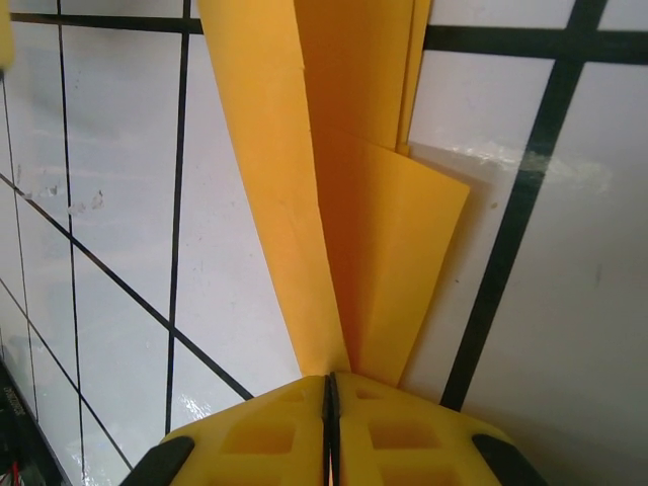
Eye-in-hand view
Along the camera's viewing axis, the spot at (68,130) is 0.18 meters out.
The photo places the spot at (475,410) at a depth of 0.07 meters.
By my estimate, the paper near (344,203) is 0.08 meters from the camera.
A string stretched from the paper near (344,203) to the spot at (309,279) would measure 0.02 meters.
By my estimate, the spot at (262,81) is 0.09 meters from the camera.
